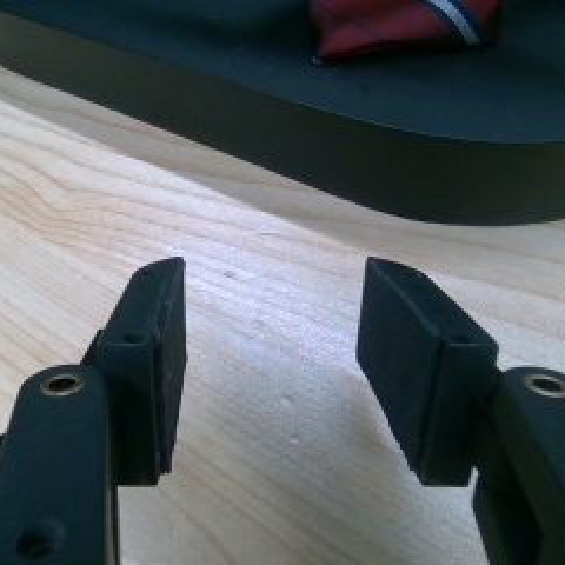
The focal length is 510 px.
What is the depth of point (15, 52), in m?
0.19
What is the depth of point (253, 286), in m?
0.14
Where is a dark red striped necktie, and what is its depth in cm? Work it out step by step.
Pixel: (363, 27)
Edges: (316, 29), (497, 29)
Size in pixels = 497 - 316 = 181 px
Physical size ~ 5.8 cm
Distance from the camera = focal length * physical size / size in pixels = 510 * 5.8 / 181 = 16.3 cm
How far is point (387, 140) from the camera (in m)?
0.12
